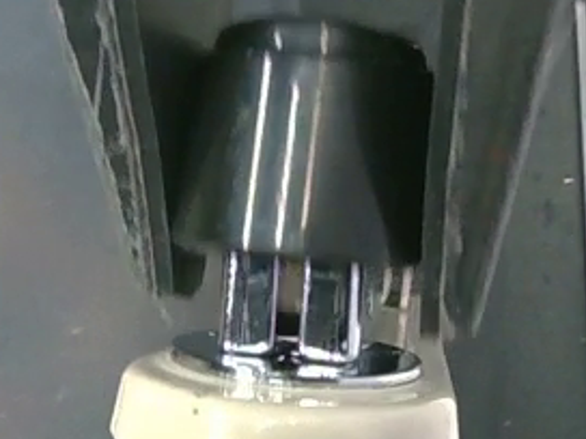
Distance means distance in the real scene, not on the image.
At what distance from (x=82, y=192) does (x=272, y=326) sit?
1.368ft

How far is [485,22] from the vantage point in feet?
0.225

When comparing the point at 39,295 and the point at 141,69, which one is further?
the point at 39,295

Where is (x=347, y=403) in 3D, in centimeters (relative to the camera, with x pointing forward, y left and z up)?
(8.1, -0.5, -1.8)

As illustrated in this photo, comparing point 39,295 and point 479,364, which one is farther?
point 39,295

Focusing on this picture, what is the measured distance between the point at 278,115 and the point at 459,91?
18mm

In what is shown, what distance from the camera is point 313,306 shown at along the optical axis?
3.44 inches

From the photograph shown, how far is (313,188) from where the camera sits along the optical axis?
0.267 feet

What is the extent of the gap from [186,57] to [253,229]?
20 millimetres

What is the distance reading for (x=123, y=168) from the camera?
8.6 centimetres

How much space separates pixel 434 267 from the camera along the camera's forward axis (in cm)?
8.3

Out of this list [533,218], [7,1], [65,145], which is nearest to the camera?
[533,218]

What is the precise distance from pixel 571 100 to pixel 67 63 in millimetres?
292

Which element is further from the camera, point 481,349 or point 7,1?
point 7,1

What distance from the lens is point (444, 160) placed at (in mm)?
76

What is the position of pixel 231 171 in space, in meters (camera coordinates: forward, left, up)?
(0.084, 0.006, 0.005)

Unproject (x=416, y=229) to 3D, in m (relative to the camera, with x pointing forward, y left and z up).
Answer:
(0.085, -0.012, -0.001)

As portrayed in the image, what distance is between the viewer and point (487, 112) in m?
0.073

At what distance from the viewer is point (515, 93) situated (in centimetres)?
7.2

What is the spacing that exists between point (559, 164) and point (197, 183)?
0.301 meters

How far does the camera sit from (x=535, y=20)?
0.068 metres

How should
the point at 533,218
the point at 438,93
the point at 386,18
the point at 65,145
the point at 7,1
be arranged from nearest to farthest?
the point at 438,93
the point at 533,218
the point at 386,18
the point at 65,145
the point at 7,1

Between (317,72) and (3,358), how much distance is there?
47.2cm
